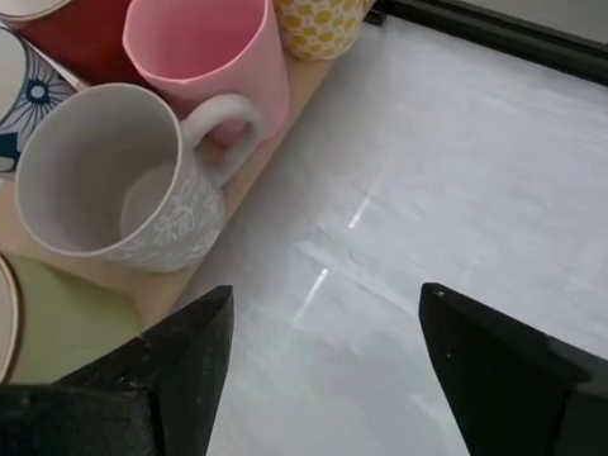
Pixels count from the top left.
the point at column 60, row 142 vs the point at column 321, row 300, which is further away
A: the point at column 60, row 142
B: the point at column 321, row 300
B: the point at column 321, row 300

Which object has the greater depth, the point at column 366, row 107 or the point at column 428, row 293?
A: the point at column 366, row 107
B: the point at column 428, row 293
A: the point at column 366, row 107

How far into the scene is the point at column 107, row 304, counting from the camera?
A: 35.8 cm
B: 25.1 cm
B: 25.1 cm

Order the point at column 541, row 157 and the point at column 47, row 124 by distance to the camera: which is closest?
A: the point at column 47, row 124
B: the point at column 541, row 157
A: the point at column 47, row 124

How far are the point at column 321, row 300 and the point at column 47, row 124 from each other?
A: 13.6 cm
B: 33.4 cm
C: 21.3 cm
C: 21.3 cm

